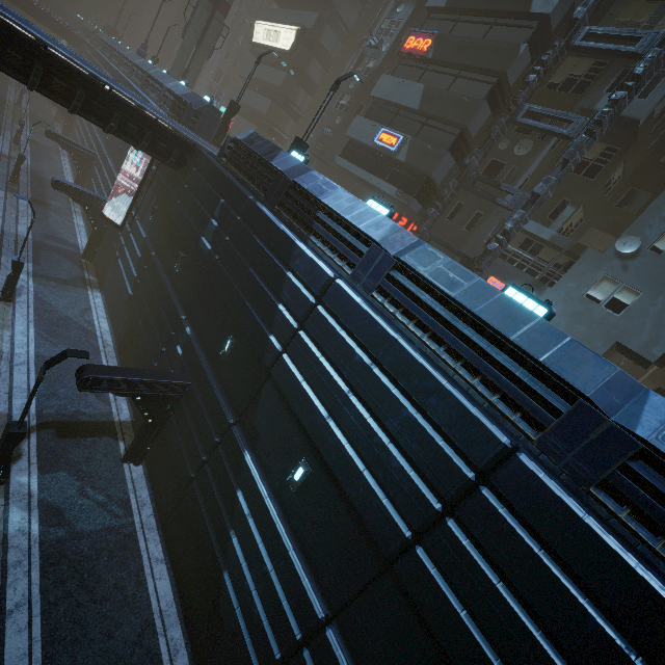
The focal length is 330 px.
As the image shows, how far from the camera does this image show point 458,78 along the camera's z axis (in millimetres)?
19688

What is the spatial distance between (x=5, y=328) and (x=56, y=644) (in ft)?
45.0

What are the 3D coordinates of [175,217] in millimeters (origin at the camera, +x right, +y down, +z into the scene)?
(-8056, -5876, 17016)

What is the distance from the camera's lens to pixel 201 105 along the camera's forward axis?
20.2 meters

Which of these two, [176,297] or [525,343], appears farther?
[176,297]

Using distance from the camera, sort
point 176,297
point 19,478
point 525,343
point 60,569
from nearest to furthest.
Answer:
point 525,343
point 60,569
point 19,478
point 176,297

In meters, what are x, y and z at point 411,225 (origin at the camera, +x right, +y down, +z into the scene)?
(5.41, -7.25, 22.62)

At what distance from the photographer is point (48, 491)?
11.7 meters

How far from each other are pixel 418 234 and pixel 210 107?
14.9m

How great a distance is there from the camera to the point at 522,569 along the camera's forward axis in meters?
5.55

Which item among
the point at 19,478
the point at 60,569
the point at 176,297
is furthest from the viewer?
the point at 176,297

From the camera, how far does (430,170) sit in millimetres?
19312

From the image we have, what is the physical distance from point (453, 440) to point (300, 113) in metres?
42.2

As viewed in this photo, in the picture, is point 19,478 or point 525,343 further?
point 19,478

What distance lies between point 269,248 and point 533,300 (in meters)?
8.33

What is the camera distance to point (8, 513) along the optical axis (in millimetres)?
10602

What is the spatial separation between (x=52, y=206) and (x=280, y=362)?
3086 cm

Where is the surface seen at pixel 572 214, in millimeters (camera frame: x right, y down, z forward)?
(13326, -6562, 18500)

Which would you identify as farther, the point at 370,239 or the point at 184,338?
the point at 184,338

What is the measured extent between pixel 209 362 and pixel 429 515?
9726mm

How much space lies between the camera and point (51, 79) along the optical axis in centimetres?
1296

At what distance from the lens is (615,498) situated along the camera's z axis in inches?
215

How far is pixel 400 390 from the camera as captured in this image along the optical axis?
305 inches
